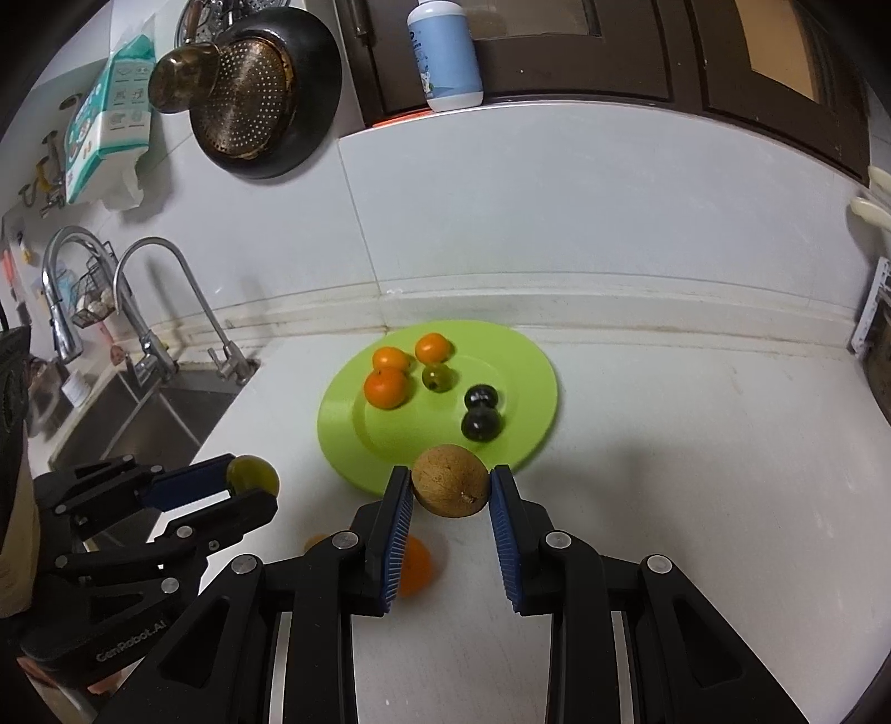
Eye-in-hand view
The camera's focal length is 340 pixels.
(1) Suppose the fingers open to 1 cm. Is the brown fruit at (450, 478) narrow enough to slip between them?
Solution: Nope
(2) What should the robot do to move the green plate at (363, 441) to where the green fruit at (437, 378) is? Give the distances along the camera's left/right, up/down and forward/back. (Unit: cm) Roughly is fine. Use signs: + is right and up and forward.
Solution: +6, +5, +2
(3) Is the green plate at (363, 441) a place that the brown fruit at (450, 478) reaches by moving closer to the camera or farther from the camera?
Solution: farther
